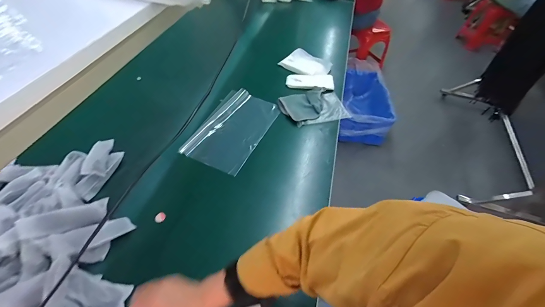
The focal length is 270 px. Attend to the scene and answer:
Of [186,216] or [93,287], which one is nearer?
[93,287]

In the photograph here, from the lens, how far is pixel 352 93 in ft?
7.319

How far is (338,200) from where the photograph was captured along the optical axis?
203.9 centimetres

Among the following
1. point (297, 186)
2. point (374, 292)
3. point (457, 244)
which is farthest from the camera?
point (297, 186)

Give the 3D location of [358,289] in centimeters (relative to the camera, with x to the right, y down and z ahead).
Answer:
(7.7, 12.1, 24.0)

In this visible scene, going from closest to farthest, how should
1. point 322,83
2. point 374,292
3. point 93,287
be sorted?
1. point 374,292
2. point 93,287
3. point 322,83

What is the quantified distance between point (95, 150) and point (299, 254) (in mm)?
663

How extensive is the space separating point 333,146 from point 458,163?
1.686 metres

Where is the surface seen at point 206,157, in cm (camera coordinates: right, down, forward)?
(-20.1, 1.3, 81.8)

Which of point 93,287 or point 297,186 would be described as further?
point 297,186

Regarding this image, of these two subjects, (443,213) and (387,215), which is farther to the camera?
(387,215)

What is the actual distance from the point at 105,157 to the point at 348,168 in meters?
1.677

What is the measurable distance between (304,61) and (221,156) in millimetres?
597

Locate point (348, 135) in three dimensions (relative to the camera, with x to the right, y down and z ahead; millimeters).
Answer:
(530, -122, 1871)

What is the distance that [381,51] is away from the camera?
7.906ft

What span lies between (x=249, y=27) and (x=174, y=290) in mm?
1653

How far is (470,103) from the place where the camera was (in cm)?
225.1

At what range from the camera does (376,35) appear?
2.211 metres

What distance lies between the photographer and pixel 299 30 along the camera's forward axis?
71.21 inches

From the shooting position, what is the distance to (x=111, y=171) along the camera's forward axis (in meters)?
0.755

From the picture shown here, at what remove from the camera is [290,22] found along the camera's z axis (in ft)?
5.707

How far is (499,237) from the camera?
17.8 centimetres

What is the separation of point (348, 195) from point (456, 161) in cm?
86.7
